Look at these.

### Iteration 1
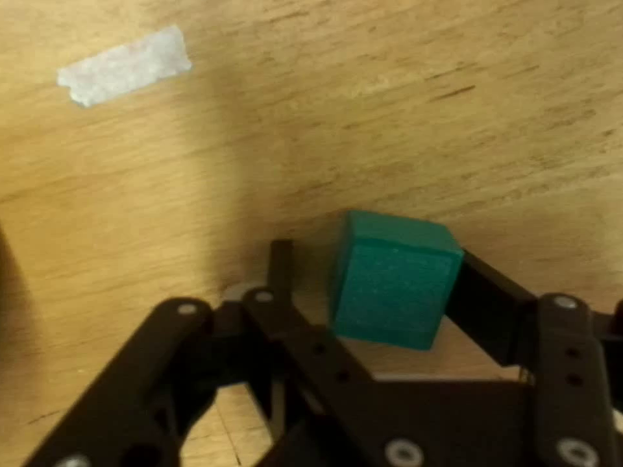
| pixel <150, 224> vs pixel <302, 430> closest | pixel <302, 430> |

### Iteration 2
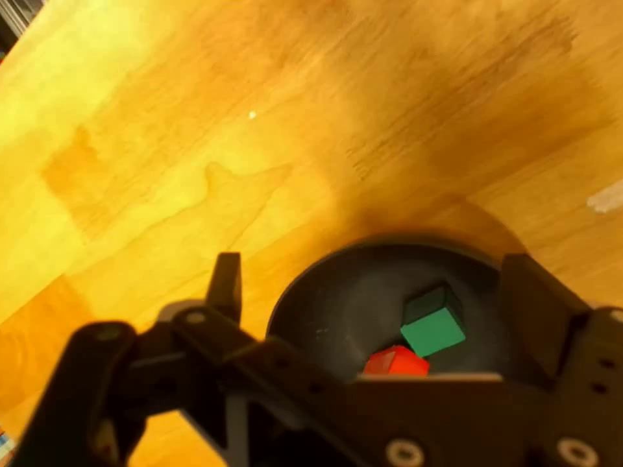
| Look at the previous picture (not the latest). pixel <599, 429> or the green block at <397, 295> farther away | the green block at <397, 295> |
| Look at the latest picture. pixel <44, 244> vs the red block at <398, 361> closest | the red block at <398, 361> |
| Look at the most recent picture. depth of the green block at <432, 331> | 11.4 inches |
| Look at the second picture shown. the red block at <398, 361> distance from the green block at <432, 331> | 1.3 inches |
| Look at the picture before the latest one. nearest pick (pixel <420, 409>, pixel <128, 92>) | pixel <420, 409> |
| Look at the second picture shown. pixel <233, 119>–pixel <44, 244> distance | 8.4 inches |
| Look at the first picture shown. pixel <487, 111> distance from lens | 5.8 inches |
